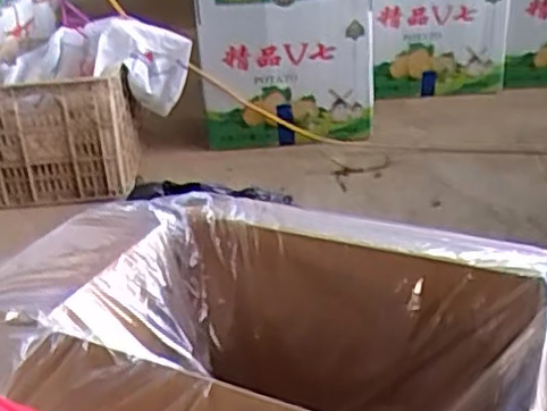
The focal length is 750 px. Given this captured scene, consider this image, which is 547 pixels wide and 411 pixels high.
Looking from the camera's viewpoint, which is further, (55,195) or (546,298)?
(55,195)

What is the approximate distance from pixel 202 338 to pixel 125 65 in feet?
3.603

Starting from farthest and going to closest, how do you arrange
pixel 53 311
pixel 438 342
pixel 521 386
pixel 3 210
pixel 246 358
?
pixel 3 210 → pixel 246 358 → pixel 438 342 → pixel 53 311 → pixel 521 386

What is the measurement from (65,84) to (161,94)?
0.266m

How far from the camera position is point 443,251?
0.831 meters

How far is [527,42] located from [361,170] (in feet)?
2.719

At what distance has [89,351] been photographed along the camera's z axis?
2.222 feet

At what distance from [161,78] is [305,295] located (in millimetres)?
1079

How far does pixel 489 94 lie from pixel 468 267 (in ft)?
5.167

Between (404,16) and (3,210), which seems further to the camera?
(404,16)

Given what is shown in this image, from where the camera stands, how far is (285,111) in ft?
6.403

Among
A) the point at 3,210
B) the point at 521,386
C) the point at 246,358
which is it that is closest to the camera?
the point at 521,386

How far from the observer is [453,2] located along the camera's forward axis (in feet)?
7.005

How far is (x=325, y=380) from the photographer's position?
0.912 m

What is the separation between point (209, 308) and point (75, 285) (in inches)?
8.41

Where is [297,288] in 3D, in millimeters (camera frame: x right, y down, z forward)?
(29, 100, 900)

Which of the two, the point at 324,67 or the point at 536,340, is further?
the point at 324,67

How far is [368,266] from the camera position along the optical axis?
2.756 feet

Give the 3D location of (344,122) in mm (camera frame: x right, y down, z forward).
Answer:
(180, -212, 1927)

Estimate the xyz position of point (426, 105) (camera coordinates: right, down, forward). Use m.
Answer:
(0.446, -0.293, 2.218)

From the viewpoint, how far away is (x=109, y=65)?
175.0cm

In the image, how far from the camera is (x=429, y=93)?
2.317m

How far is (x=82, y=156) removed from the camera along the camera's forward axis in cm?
175.2
